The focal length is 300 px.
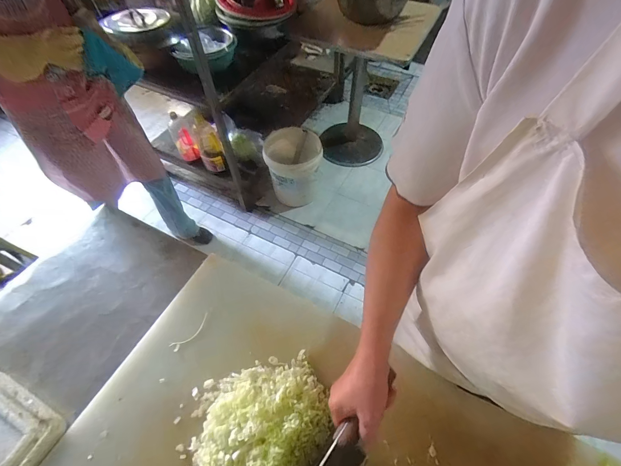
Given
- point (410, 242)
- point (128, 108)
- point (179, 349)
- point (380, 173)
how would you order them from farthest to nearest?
1. point (380, 173)
2. point (128, 108)
3. point (179, 349)
4. point (410, 242)

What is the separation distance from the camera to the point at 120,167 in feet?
3.82

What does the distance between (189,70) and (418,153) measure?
1162mm

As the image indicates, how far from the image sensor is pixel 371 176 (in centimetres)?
176.8

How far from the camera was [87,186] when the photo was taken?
44.84 inches

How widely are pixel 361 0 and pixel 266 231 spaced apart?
1084 mm

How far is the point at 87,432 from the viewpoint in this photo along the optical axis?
45.7 centimetres

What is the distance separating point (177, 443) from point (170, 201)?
1.11 metres

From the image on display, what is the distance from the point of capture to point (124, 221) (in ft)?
2.26

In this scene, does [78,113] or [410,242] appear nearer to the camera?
[410,242]

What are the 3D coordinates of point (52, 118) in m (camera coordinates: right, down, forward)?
(-0.797, -0.354, 0.917)

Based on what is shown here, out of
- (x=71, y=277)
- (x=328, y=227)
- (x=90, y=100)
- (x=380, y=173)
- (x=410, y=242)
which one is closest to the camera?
(x=410, y=242)

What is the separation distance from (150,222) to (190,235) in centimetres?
38.1

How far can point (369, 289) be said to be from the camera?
1.350 feet

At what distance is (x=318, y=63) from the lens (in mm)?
2069

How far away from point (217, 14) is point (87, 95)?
0.68m

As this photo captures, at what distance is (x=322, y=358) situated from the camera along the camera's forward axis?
1.731 ft

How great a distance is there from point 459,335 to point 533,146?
0.21 metres

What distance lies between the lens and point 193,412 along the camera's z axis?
18.65 inches

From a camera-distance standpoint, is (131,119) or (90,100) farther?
(131,119)

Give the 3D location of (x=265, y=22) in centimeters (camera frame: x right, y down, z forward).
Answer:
(-19.0, -89.2, 126.2)

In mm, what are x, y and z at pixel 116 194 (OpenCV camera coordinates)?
(-800, -157, 1229)

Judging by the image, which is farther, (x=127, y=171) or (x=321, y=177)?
(x=321, y=177)
